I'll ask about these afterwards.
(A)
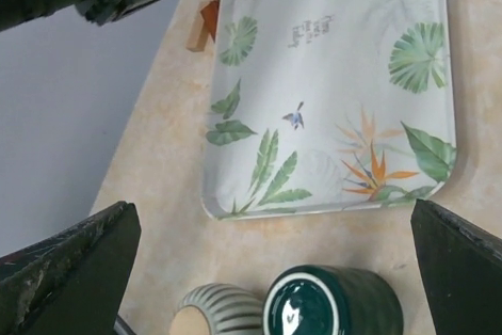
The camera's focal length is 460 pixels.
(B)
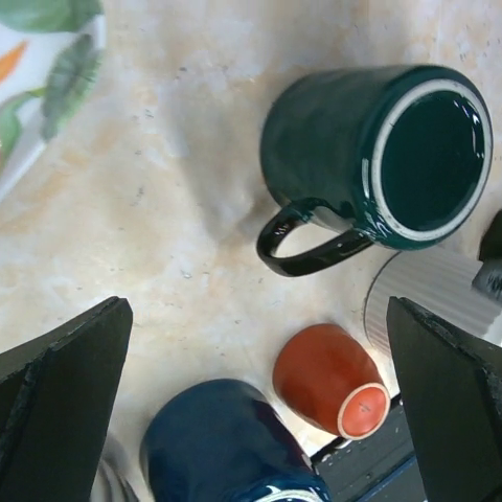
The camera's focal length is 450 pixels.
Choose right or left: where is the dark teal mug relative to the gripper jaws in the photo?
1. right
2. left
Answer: 1. right
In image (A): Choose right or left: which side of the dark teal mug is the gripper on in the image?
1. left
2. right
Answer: 1. left
